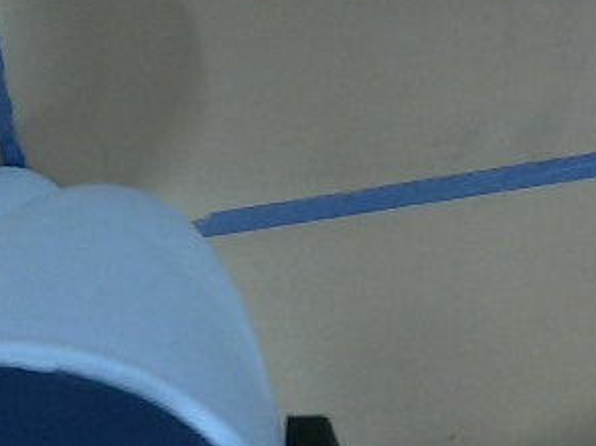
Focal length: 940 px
is the spot at pixel 580,357 nearer to camera compared to the spot at pixel 120,53
(A) No
(B) Yes
A
dist the spot at pixel 580,357 to the spot at pixel 183,126?
(A) 185 mm
(B) 88 mm
A
How far does the spot at pixel 183,126 lie from the point of view of this shot?
(A) 721 mm
(B) 350 mm
B
what is distance of the spot at pixel 552,361 to the camera
(A) 1735 mm
(B) 396 mm
(C) 829 mm
B
